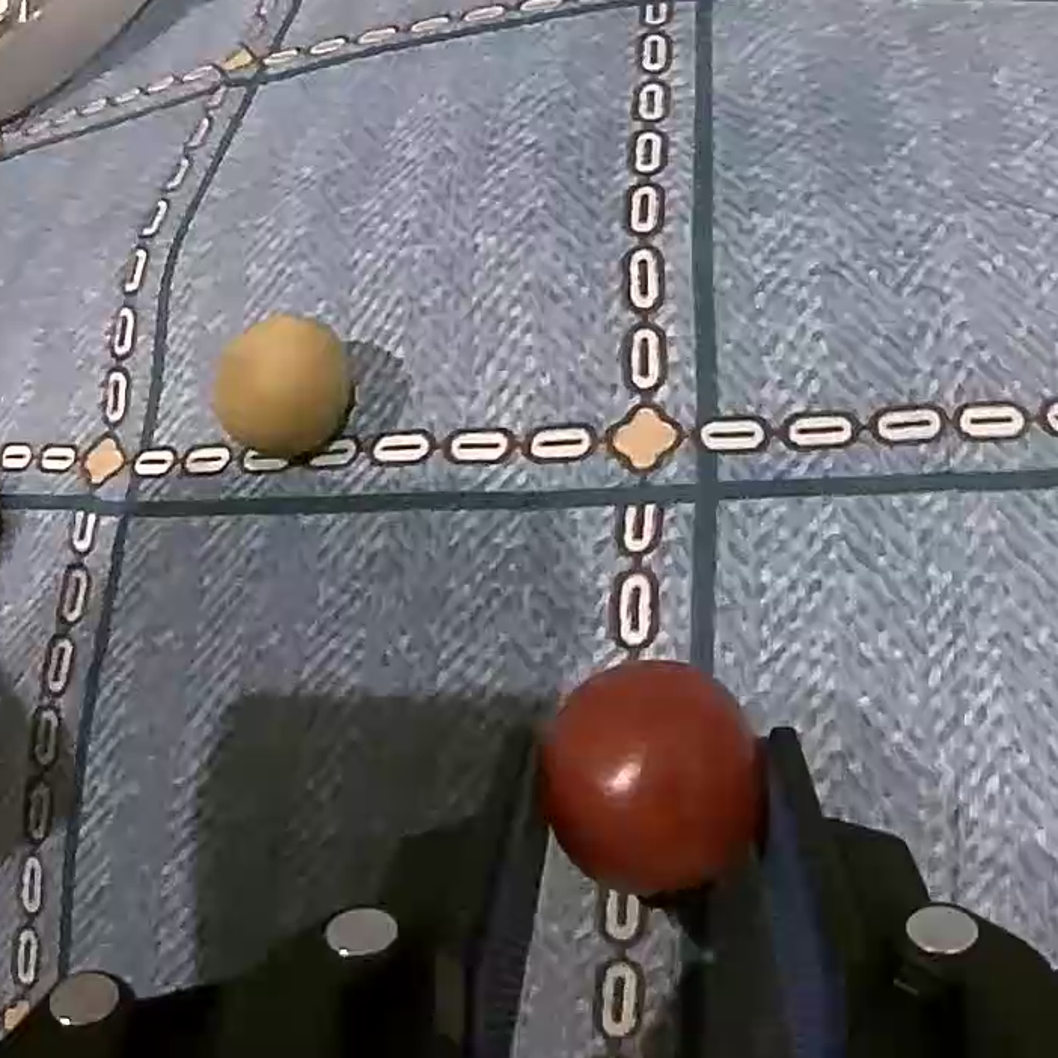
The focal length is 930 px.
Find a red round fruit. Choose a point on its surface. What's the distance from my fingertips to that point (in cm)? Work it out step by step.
Where the fingertips would meet: pixel (651, 780), depth: about 12.9 cm
Red round fruit: pixel (648, 752), depth: about 10.6 cm
Ahead = object depth - fingertip depth = 10.6 - 12.9 = -2.3 cm
Right of the fingertips: about 0.0 cm
Down from the fingertips: about -1.0 cm
Total distance = sqrt(ahead^2 + right^2 + down^2) = sqrt((-2.3)^2 + 0.0^2 + (-1.0)^2) = 2.5 cm
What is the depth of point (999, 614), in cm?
14.5
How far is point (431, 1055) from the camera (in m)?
0.07
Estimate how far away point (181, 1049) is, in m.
0.07
